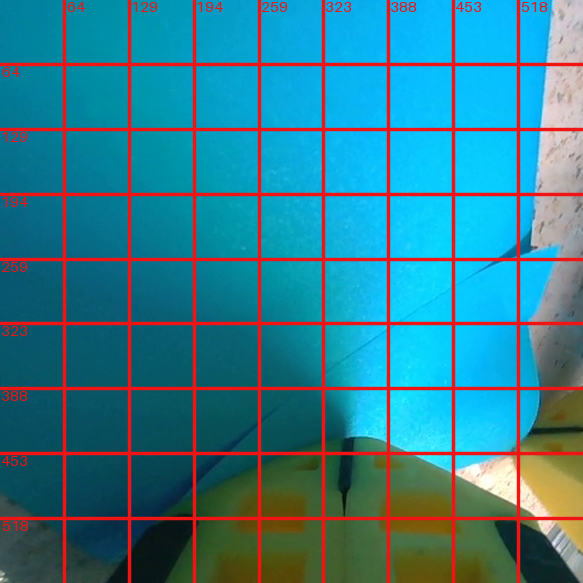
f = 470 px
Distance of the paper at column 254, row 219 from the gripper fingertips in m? 0.055 m.
